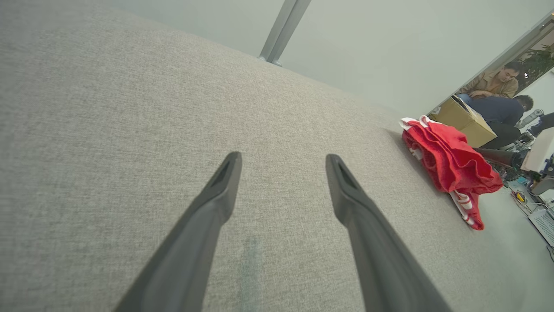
Which is further into the scene, the point at <323, 27> or the cardboard box at <463, 119>?
The cardboard box at <463, 119>

camera distance: the garment at <450, 164> less than the point at <119, 255>?
No

Let me know whether the point at <274, 180> is farther from the camera than 10 cm.
Yes

Work out how far the cardboard box at <463, 119> is from the garment at <450, 164>.
About 90.8 cm

